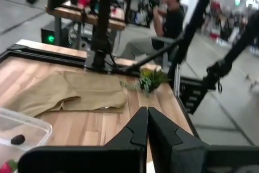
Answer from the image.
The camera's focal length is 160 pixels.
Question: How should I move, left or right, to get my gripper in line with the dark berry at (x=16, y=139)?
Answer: Left.

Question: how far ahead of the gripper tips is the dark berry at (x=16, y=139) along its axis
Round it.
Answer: 20 cm.

